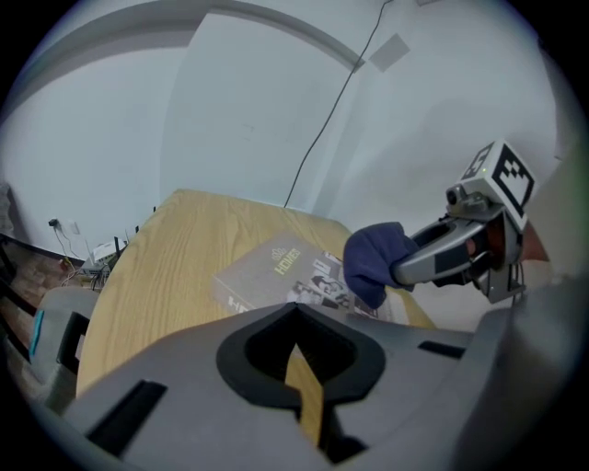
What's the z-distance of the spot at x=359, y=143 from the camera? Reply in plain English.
Depth: 53.9 cm.

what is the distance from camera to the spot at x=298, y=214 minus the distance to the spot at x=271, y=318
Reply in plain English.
The gap is 41.6 cm.

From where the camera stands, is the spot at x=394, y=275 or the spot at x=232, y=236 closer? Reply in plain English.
That's the spot at x=394, y=275.

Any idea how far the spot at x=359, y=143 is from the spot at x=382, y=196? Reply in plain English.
It comes to 29.5 cm.

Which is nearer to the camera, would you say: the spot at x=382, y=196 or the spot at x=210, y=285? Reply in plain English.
The spot at x=210, y=285, by the look of it.

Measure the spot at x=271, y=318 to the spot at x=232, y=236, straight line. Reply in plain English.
The distance is about 21.0 cm.

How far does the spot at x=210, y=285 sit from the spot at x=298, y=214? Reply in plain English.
38.7 cm

